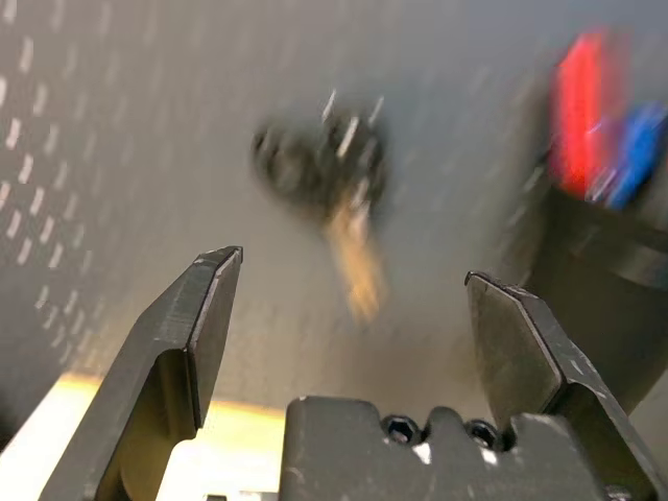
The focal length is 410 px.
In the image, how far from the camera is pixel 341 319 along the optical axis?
1.028ft

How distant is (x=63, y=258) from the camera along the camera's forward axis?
305 millimetres

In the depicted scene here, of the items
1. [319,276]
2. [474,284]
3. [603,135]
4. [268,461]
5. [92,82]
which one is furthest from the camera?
[268,461]

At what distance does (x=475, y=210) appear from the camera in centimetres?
24.7

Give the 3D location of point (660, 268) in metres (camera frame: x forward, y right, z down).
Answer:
(0.141, 0.113, 0.005)

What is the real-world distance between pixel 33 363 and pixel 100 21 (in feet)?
1.093

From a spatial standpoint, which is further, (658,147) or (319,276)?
(319,276)

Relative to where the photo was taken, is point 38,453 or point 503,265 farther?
point 38,453

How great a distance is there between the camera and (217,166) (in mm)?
247

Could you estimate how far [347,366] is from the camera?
34.6 cm

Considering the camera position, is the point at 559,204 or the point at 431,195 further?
the point at 431,195

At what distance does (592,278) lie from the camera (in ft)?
0.525

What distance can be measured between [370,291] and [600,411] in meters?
0.202

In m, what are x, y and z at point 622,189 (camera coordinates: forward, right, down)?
(0.177, 0.126, -0.028)

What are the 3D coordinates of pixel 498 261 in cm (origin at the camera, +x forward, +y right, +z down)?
(26.8, 10.8, 0.5)

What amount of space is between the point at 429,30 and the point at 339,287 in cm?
16.9

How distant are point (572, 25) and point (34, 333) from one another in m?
0.447

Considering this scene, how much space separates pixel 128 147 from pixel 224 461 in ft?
0.915

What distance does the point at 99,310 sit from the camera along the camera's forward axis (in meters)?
0.336

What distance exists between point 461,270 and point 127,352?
0.233m

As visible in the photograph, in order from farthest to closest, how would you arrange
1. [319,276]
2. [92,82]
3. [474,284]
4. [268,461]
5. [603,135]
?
[268,461] → [319,276] → [92,82] → [603,135] → [474,284]

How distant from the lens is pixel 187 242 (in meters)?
0.284

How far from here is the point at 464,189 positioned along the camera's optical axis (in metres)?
0.239
